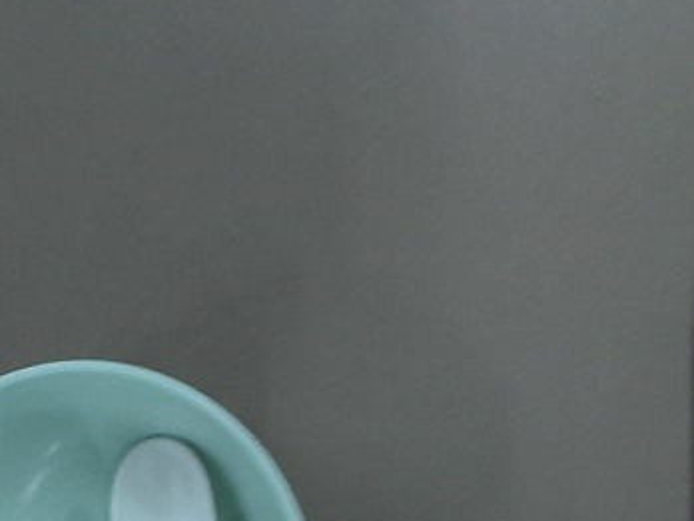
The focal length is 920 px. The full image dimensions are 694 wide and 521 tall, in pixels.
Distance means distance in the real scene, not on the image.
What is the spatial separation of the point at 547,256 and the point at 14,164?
0.604 ft

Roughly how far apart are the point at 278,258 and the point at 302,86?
59 mm

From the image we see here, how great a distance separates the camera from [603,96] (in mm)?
317

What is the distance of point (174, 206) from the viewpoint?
12.34 inches

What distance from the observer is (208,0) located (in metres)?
0.319

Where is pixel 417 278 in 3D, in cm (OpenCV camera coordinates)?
(2.3, 0.6, 31.3)

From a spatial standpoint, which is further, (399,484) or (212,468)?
(399,484)

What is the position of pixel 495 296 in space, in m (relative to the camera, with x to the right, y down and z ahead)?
(0.049, 0.012, 0.312)

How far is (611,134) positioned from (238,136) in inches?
4.83

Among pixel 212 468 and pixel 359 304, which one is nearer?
pixel 212 468

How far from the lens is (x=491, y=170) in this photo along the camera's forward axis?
1.035 ft

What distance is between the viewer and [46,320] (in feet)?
1.018

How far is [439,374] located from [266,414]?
0.059 meters

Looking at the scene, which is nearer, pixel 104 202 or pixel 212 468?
pixel 212 468

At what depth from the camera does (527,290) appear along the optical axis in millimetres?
312

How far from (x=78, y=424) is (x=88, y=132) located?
3.98 inches

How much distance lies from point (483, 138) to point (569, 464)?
11.0 cm

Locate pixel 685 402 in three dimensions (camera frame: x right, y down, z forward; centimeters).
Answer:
(10.8, 4.6, 30.9)

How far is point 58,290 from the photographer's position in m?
0.311

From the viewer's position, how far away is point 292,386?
31.0cm

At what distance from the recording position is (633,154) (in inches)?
12.43
